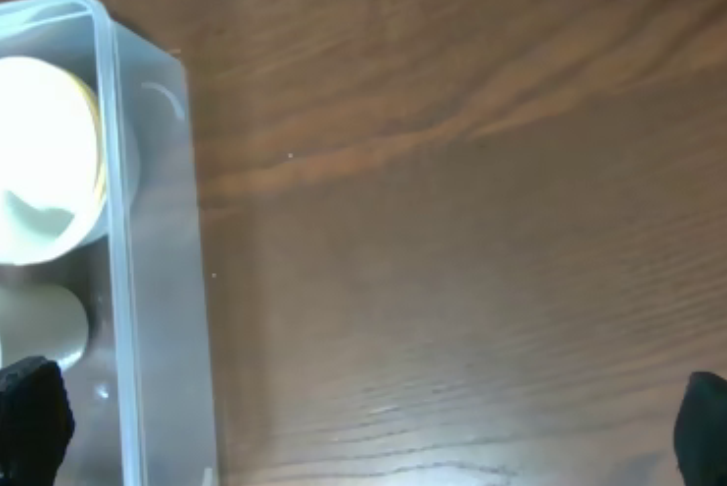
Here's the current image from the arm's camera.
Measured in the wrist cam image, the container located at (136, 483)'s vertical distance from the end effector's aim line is 176 mm down.
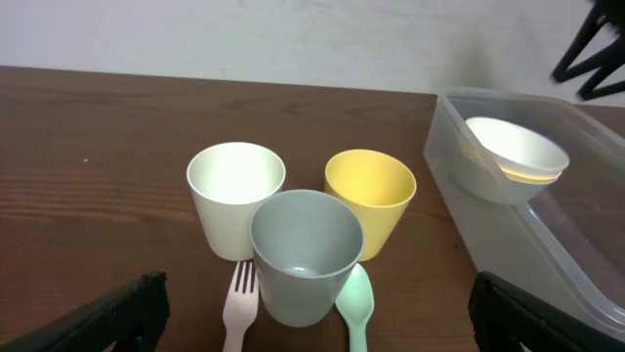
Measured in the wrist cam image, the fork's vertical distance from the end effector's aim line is 126 mm down.
